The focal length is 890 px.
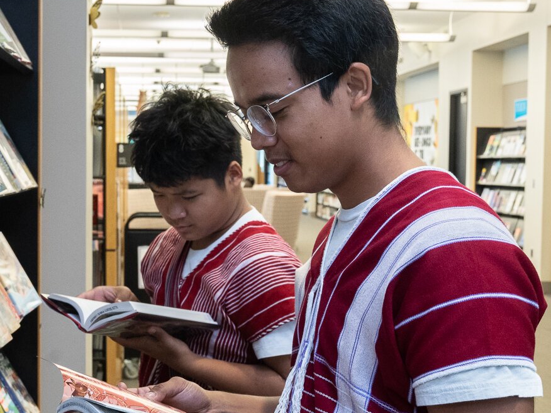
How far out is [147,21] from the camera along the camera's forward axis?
42.2 ft

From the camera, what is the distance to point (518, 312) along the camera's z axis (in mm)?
987

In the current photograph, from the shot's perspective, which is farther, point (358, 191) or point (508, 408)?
point (358, 191)

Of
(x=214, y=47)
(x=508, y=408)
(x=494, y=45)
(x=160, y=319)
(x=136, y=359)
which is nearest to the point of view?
(x=508, y=408)

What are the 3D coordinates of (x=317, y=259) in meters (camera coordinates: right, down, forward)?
(0.06, 0.08, 1.28)

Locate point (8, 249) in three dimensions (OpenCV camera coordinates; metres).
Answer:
(-0.70, 0.11, 2.28)

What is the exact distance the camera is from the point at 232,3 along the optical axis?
119cm

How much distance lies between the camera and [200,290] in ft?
5.95

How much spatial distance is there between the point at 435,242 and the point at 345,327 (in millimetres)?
169

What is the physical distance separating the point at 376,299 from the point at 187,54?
1537cm

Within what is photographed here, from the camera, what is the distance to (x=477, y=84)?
12.4 metres

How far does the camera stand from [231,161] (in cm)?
186

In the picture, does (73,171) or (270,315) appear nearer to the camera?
(270,315)

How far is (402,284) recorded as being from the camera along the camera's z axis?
3.38 ft

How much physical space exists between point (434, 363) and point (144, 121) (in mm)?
1101

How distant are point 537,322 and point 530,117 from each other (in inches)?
383

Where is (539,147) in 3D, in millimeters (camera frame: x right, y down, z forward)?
(2936, -652, 10082)

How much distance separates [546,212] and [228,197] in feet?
28.6

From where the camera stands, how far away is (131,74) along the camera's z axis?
2086cm

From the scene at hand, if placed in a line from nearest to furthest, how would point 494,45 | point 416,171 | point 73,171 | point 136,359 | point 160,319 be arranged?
point 416,171, point 160,319, point 73,171, point 136,359, point 494,45

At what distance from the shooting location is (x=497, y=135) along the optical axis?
1173cm

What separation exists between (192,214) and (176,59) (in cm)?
1557
